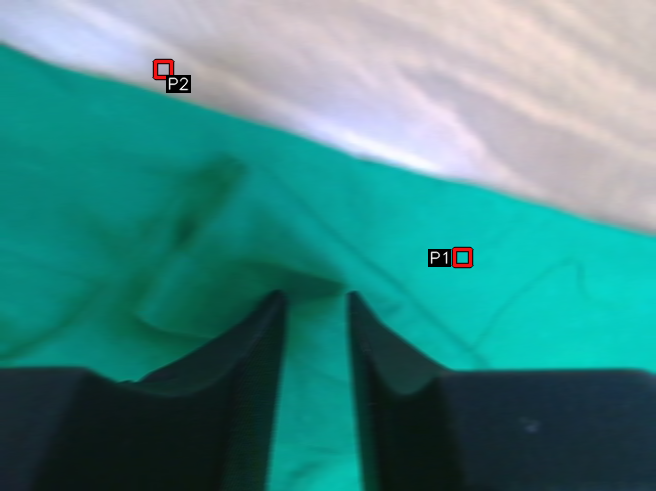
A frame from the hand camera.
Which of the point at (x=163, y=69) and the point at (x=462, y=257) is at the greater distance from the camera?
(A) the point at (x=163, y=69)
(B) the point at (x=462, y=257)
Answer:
B
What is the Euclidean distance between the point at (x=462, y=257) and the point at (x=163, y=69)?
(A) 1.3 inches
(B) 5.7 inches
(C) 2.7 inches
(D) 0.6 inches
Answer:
B
